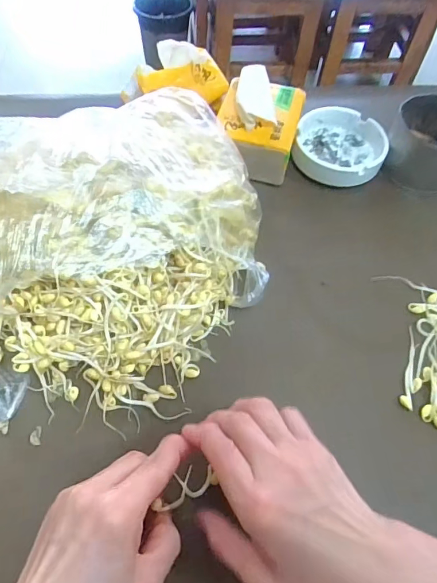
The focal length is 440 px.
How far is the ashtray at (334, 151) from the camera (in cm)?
48.1
